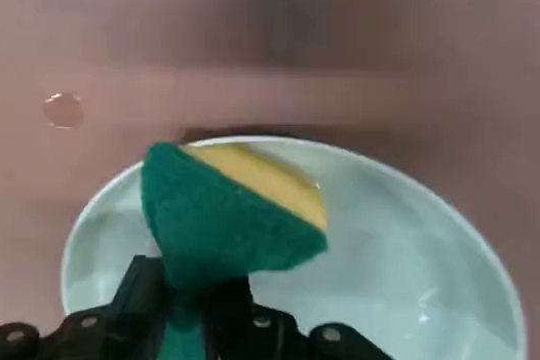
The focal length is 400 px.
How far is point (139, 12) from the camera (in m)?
0.14
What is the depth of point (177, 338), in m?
0.14
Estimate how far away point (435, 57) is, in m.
0.12
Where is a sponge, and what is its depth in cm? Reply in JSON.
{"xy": [222, 220], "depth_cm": 12.6}
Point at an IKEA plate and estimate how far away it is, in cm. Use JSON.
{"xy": [418, 261], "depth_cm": 15.0}
